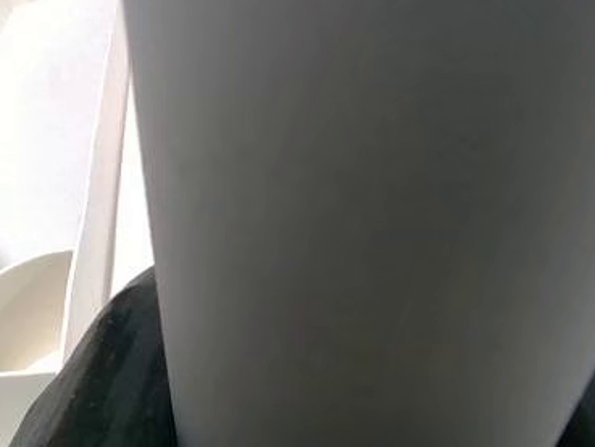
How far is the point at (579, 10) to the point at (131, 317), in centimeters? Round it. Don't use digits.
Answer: five centimetres
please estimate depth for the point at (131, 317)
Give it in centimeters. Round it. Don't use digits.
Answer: seven centimetres
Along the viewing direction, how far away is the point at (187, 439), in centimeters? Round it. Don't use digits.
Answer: six centimetres
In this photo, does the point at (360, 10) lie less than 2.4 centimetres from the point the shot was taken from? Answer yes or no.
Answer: no
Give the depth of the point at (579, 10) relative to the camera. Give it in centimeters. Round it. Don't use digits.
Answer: four centimetres
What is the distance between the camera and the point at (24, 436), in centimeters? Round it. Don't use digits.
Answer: six centimetres
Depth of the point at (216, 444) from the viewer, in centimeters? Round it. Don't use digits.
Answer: six centimetres
